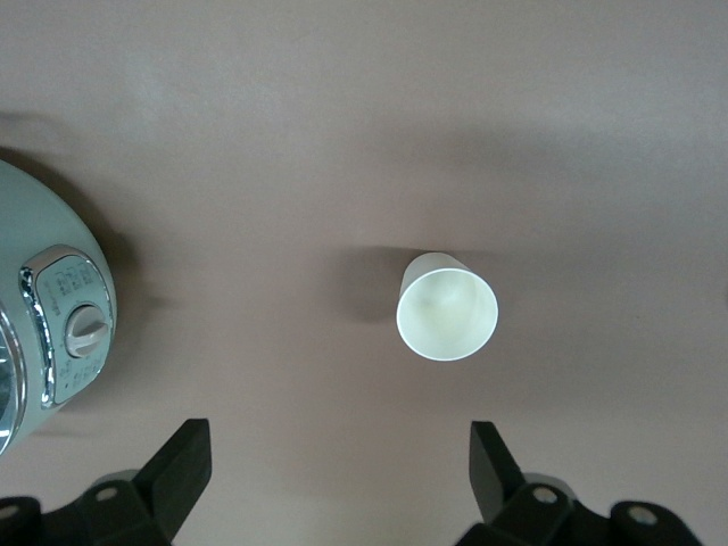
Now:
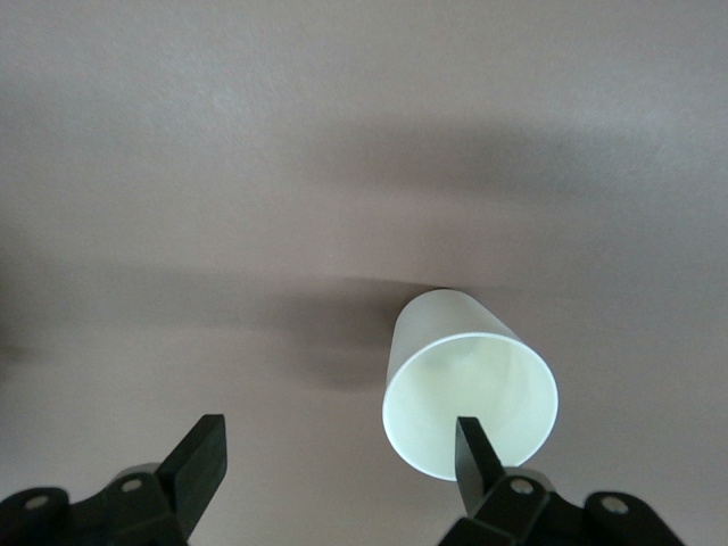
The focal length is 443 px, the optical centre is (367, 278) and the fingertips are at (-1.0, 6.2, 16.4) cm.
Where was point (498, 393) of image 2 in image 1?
[468, 317]
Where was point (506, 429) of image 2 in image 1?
[471, 335]
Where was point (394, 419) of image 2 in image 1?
[402, 326]
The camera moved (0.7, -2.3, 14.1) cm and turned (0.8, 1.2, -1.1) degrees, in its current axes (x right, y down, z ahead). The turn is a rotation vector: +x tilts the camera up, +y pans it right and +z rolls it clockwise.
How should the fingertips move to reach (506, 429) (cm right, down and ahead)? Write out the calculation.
Same point in image 1: (471, 335)
Lens distortion: small
Without the rotation = (471, 335) rotated by (-0.8, -1.2, 1.1) degrees = (460, 343)
Parallax in y = 343 - 429 = -86 px
Pixels from centre = 343 - 278 = 65 px
Depth = (focal length · move down - pixels from centre · move ahead) / parallax = (443 · (-2.3) - 65 · 14.1) / (-86) = (-1018.9 - 916.5) / (-86) = -1935.4 / (-86) = 22.5 cm
Right of the camera = (x - centre x) · depth / focal length = (506 - 367) · 22.5 / 443 = 7.1 cm
Down from the camera = (y - centre y) · depth / focal length = (429 - 278) · 22.5 / 443 = 7.7 cm
Offset = (right, down, depth) - fingertips = (7.1, 7.7, 22.5) - (-1.0, 6.2, 16.4) = (8.1, 1.5, 6.1) cm
Is that point where the fingertips would close? no
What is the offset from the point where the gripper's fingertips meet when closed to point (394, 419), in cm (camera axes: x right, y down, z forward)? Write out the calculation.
Same point in image 1: (402, 326)
Lens distortion: small
Without the rotation = (402, 326) rotated by (-0.8, -1.2, 1.1) degrees = (392, 333)
Parallax in y = 333 - 419 = -86 px
Pixels from centre = 333 - 278 = 55 px
Depth = (focal length · move down - pixels from centre · move ahead) / parallax = (443 · (-2.3) - 55 · 14.1) / (-86) = (-1018.9 - 775.5) / (-86) = -1794.4 / (-86) = 20.9 cm
Right of the camera = (x - centre x) · depth / focal length = (394 - 367) · 20.9 / 443 = 1.3 cm
Down from the camera = (y - centre y) · depth / focal length = (419 - 278) · 20.9 / 443 = 6.7 cm
Offset = (right, down, depth) - fingertips = (1.3, 6.7, 20.9) - (-1.0, 6.2, 16.4) = (2.3, 0.5, 4.5) cm
Is that point where the fingertips would close? no
